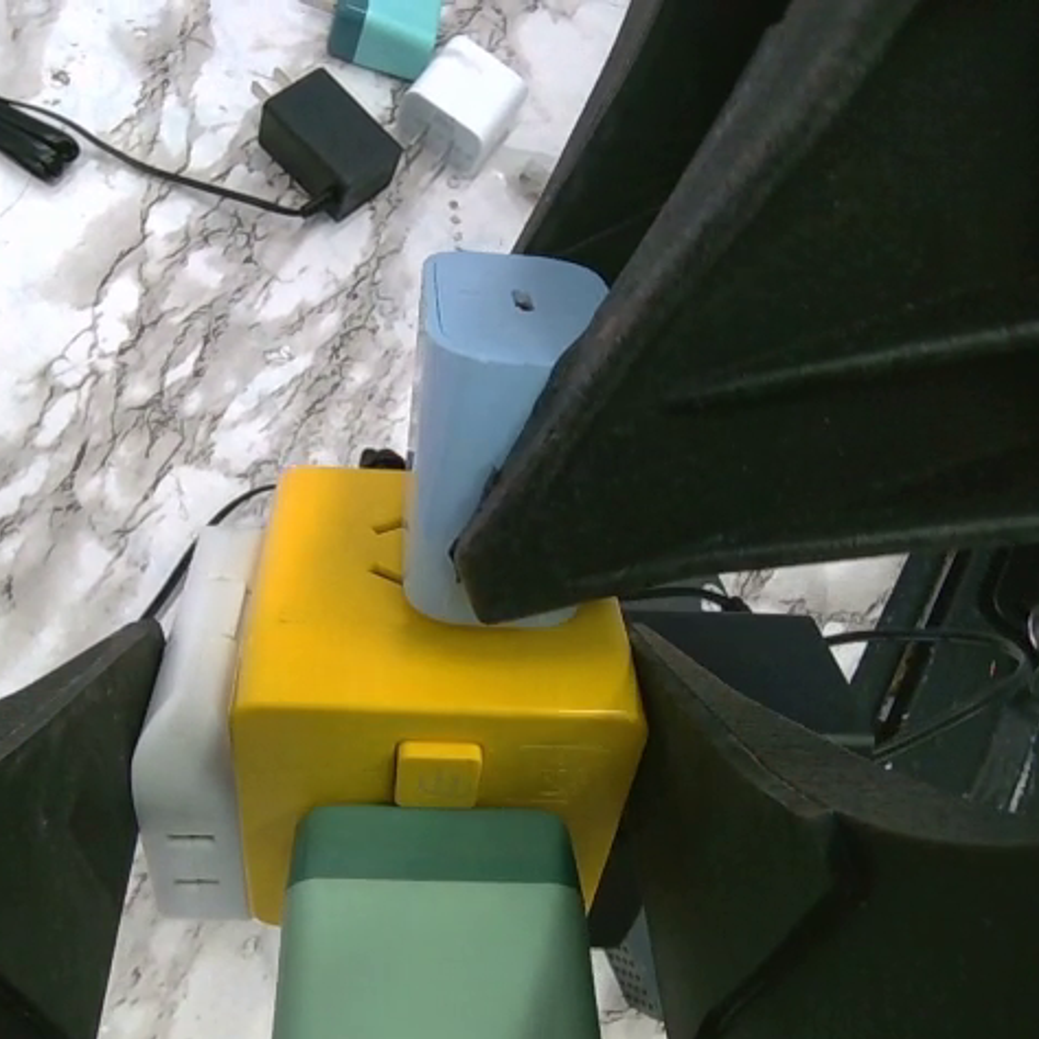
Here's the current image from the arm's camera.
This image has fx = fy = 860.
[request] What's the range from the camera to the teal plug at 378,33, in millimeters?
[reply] about 368 millimeters
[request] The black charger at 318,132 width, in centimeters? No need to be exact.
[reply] about 6 centimeters
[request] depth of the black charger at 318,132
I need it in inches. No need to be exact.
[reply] about 13 inches
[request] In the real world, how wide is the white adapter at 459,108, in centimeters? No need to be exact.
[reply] about 4 centimeters
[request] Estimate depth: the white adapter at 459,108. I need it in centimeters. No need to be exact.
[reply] about 36 centimeters
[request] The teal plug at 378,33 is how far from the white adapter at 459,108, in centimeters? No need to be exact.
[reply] about 5 centimeters
